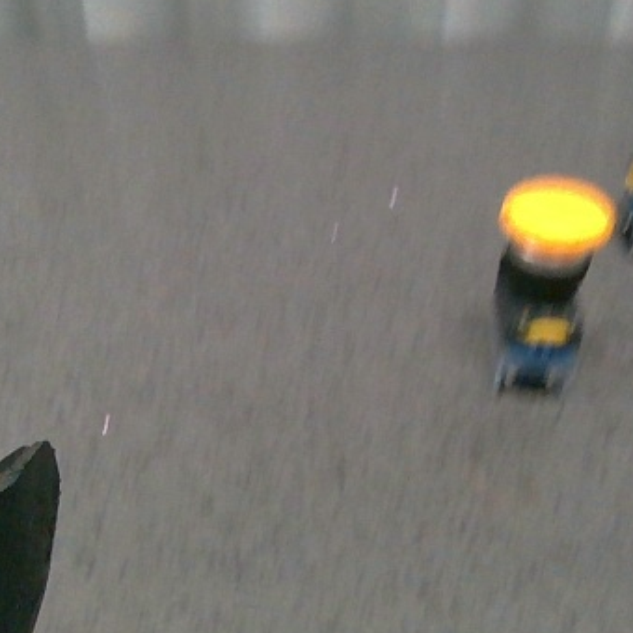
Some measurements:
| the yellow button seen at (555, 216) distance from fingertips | 185 millimeters |
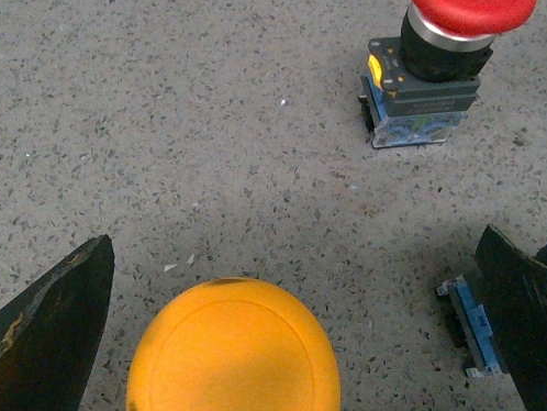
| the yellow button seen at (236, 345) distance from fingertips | 29 millimeters |
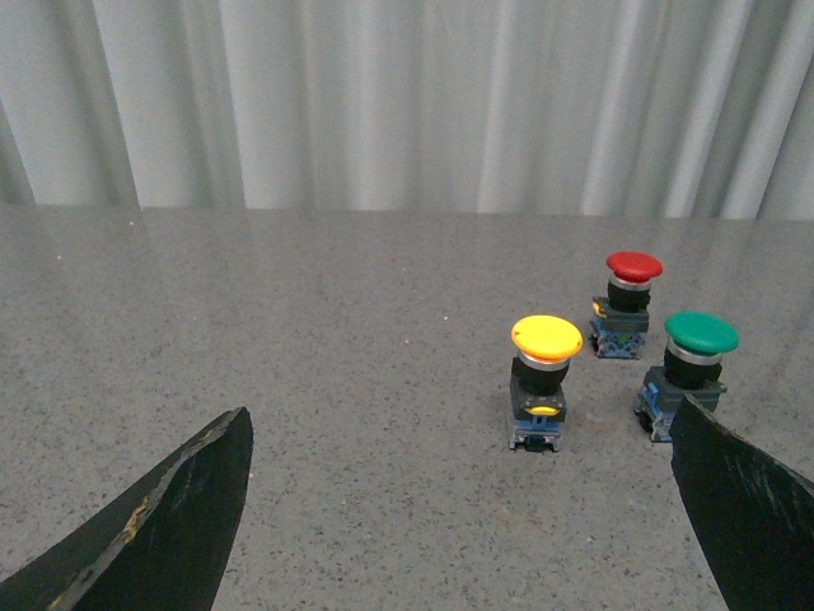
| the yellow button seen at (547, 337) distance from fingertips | 188 millimeters |
